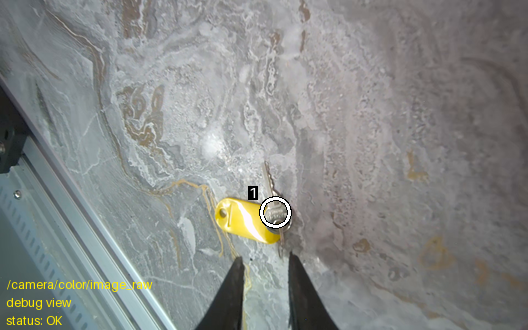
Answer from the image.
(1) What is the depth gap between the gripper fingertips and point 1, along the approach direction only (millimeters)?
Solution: Still 28 mm.
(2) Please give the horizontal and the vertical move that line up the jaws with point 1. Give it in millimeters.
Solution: Shift 8 mm right and 9 mm up.
